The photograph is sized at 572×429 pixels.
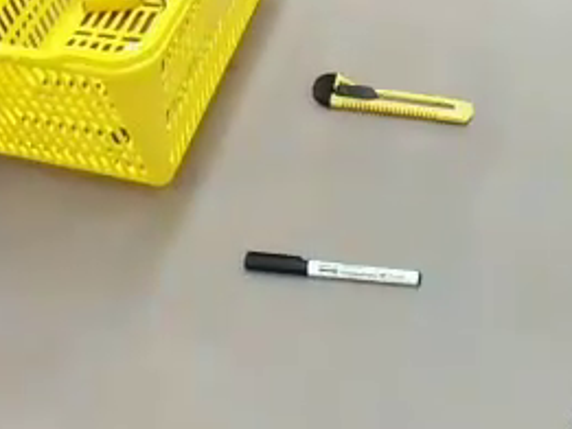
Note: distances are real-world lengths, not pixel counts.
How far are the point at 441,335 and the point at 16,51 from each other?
0.37 metres

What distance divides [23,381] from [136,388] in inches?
3.60

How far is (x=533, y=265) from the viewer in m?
0.61

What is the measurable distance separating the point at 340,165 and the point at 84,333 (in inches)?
10.06

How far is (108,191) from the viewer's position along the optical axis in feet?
2.19

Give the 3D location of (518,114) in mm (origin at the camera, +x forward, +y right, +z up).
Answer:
(695, 210, 93)

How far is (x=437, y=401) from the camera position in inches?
21.63

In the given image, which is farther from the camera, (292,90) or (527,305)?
(292,90)

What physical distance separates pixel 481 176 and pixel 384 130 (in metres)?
0.10

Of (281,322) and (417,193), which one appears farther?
(417,193)

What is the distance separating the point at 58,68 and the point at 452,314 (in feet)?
1.11

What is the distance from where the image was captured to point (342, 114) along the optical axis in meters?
0.70

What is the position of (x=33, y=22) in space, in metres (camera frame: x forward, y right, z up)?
(0.738, -0.247, 0.190)

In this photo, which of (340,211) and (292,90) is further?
(292,90)

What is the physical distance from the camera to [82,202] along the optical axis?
0.66 m

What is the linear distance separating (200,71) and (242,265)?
167 mm

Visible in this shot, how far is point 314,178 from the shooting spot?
2.187ft

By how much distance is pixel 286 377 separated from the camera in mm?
566

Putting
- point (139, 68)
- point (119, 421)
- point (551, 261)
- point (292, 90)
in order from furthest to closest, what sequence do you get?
point (292, 90)
point (551, 261)
point (119, 421)
point (139, 68)

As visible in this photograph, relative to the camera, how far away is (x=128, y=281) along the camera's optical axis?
61.9 centimetres

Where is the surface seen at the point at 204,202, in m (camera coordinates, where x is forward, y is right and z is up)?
(0.658, -0.068, 0.011)

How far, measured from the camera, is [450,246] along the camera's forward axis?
2.042ft

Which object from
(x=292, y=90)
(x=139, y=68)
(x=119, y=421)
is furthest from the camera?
(x=292, y=90)
